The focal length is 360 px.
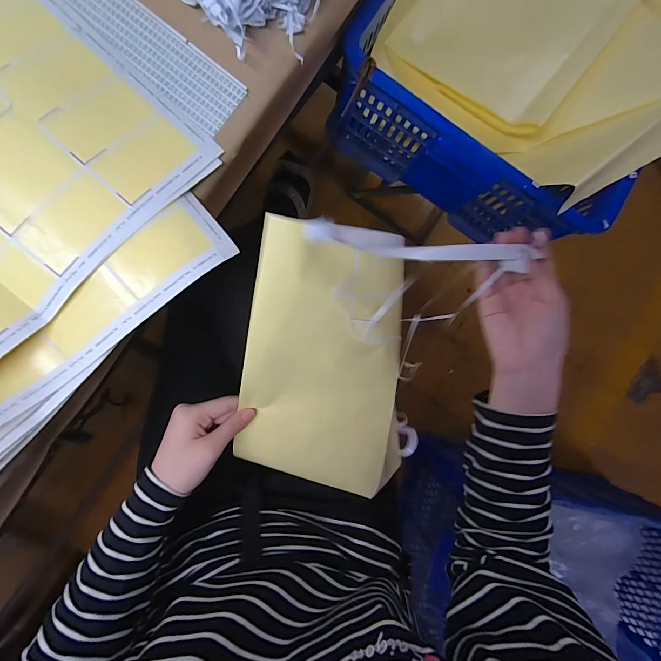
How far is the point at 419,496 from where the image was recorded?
3.405 ft

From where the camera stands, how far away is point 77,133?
0.30 metres

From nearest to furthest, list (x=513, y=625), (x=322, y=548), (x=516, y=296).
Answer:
(x=513, y=625) → (x=516, y=296) → (x=322, y=548)

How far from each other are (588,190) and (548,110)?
0.411 feet

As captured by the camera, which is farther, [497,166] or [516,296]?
[497,166]

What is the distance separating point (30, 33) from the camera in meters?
0.30

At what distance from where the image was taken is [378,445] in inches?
17.00

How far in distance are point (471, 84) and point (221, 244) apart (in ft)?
1.57

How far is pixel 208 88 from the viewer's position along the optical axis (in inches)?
13.22

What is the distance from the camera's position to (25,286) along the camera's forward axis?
0.30 m

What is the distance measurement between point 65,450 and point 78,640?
37.33 inches

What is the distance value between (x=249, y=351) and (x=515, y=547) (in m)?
0.32

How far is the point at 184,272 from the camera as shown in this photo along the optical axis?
1.035ft

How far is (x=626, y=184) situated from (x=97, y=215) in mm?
628

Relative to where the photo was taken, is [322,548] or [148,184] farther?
[322,548]

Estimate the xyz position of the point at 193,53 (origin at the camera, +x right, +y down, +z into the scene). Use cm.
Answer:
(-12.8, -25.8, 33.4)

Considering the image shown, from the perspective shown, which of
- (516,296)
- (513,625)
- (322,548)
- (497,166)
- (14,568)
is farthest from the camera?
(14,568)

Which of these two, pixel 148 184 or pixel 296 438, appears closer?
pixel 148 184

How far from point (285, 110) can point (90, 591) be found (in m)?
0.50

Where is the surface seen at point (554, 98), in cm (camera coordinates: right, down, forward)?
(31.2, -32.4, 50.0)

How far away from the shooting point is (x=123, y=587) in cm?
31.0

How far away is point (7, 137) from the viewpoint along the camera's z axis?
29.0 centimetres

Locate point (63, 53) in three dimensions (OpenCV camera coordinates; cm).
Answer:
(-23.1, -24.0, 30.9)
